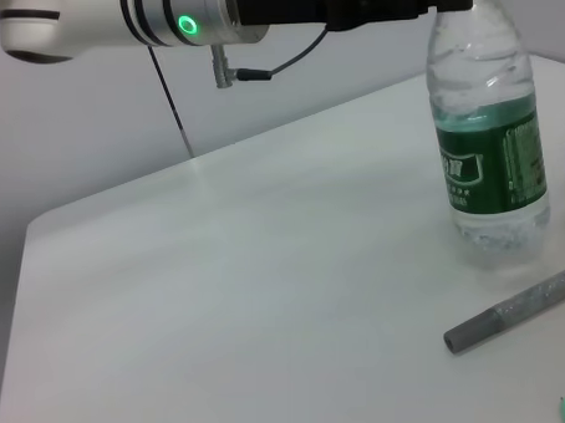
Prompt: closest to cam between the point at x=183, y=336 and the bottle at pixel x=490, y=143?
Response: the bottle at pixel x=490, y=143

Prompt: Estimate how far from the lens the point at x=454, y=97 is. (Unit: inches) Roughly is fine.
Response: ~17in

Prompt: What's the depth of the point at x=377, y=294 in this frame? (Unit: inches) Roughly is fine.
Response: ~20in

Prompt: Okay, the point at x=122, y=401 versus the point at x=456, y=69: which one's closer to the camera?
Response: the point at x=456, y=69

